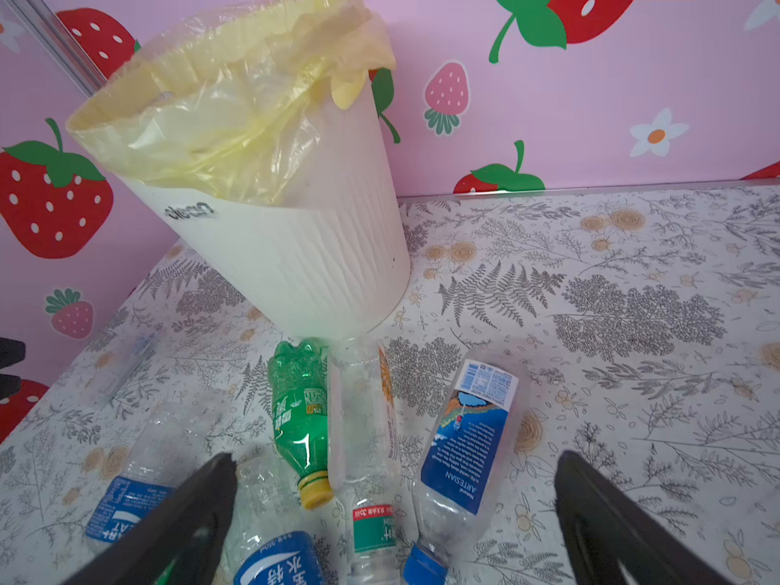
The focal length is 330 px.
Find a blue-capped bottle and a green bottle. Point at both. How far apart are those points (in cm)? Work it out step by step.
Blue-capped bottle: pixel (465, 458), depth ≈ 25.3 cm
Green bottle: pixel (299, 362), depth ≈ 36.6 cm
Offset in the image plane ≈ 16.7 cm
Depth offset = 36.6 - 25.3 = 11.3 cm
Distance = √(offset in the image plane² + depth offset²) = √(16.7² + 11.3²) = 20.2 cm
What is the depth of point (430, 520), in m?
0.245
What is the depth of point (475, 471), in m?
0.247
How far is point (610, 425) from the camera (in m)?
0.297
